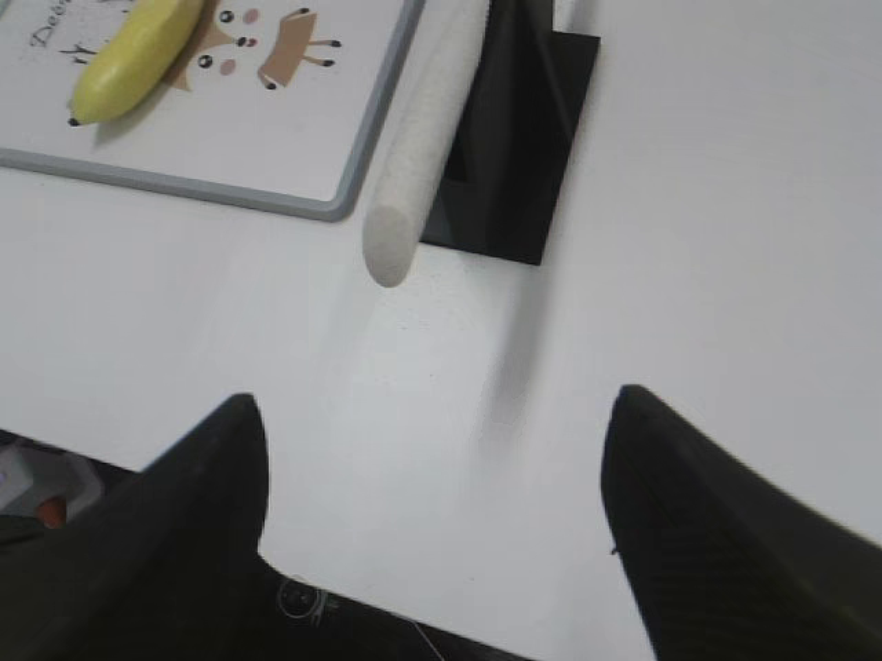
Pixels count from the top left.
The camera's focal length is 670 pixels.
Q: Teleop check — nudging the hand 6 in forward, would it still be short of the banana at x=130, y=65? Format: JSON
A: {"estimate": true}
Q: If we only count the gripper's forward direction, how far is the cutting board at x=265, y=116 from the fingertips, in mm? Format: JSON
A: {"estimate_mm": 334}
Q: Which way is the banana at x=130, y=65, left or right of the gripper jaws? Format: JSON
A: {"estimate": "left"}
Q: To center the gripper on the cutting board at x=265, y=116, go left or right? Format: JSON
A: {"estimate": "left"}
